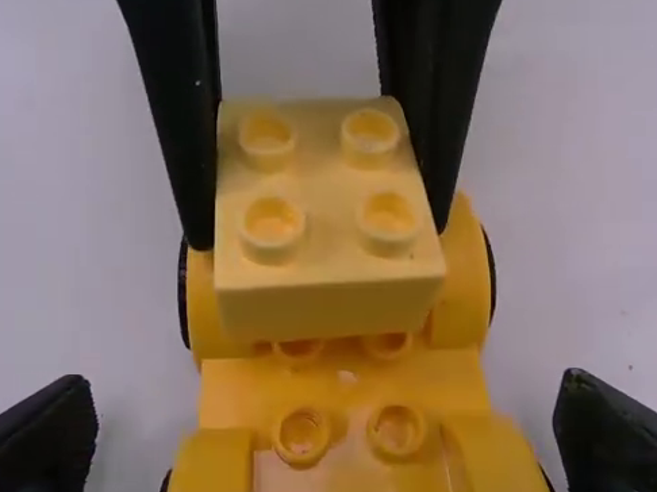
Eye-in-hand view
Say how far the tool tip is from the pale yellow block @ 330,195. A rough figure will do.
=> Looks like 4 cm.
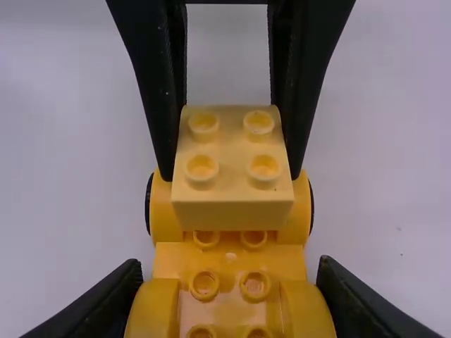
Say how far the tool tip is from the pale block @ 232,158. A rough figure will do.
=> Looks like 4 cm.
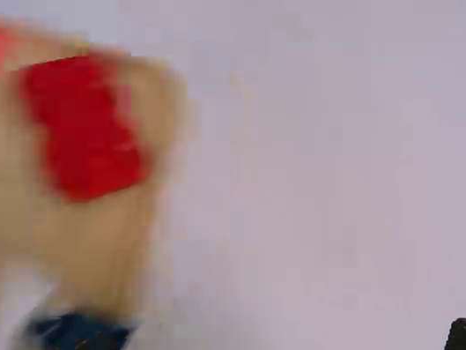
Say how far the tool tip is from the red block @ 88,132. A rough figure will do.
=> Looks like 20 cm.
